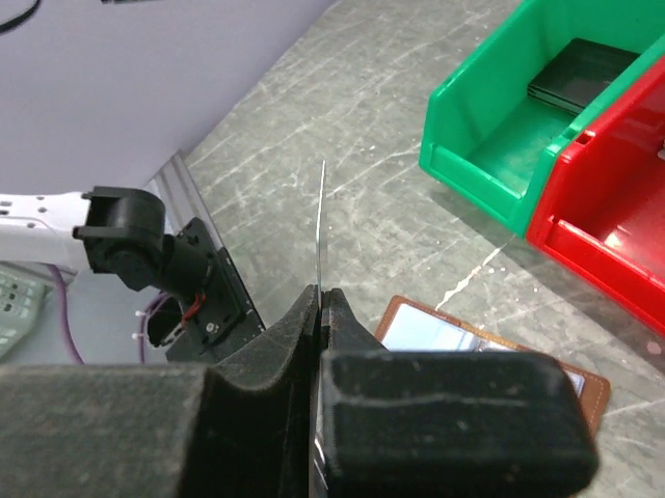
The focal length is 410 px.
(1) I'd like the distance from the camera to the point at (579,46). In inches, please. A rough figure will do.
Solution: 13 in
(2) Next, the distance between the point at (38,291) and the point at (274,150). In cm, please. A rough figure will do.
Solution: 52 cm
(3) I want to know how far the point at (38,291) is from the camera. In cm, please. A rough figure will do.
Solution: 71 cm
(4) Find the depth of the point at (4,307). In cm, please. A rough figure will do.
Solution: 66 cm
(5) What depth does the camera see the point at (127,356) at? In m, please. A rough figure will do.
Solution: 0.53 m
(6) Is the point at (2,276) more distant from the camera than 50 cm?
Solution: yes
